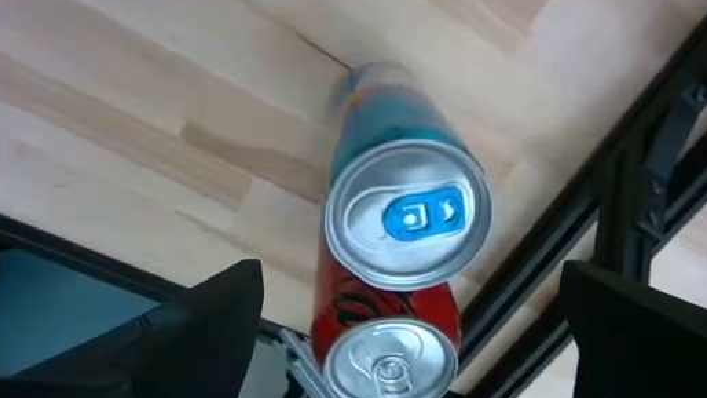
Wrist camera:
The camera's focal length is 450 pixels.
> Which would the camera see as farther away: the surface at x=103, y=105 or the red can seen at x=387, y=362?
The surface at x=103, y=105.
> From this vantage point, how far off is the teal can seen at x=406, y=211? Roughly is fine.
135mm.
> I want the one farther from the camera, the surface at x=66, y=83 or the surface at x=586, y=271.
The surface at x=66, y=83.
